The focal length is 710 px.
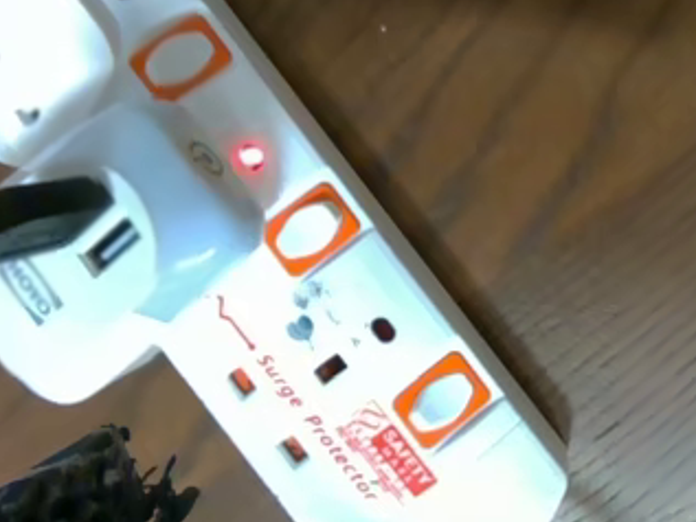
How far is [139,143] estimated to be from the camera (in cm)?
15.5

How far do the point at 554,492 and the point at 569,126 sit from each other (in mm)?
94

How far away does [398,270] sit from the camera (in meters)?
0.182

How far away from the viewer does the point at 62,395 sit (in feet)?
0.577

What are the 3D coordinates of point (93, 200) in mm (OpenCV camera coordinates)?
(-50, -13, 153)

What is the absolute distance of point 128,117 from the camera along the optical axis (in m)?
0.157

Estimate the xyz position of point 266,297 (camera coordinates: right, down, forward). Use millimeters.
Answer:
(-19, 9, 187)

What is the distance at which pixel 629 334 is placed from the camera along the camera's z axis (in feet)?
0.599

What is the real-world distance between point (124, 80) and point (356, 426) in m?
0.104

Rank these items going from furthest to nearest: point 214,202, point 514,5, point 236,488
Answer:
point 236,488, point 514,5, point 214,202

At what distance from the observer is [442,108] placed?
0.618ft

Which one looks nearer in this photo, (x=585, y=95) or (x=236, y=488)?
(x=585, y=95)

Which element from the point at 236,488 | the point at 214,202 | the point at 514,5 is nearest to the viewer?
the point at 214,202

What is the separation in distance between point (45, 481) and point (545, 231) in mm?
134

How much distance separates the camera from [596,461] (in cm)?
19.2

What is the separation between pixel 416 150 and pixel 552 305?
5.6 cm

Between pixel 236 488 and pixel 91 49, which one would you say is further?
pixel 236 488

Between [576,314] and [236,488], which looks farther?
[236,488]

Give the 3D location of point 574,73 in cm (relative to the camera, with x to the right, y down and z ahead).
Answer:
(5.9, -4.9, 17.6)

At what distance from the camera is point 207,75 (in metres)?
0.184

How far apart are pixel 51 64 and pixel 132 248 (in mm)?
59

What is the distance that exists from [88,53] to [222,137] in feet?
0.121

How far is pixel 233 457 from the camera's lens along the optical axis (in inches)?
8.81
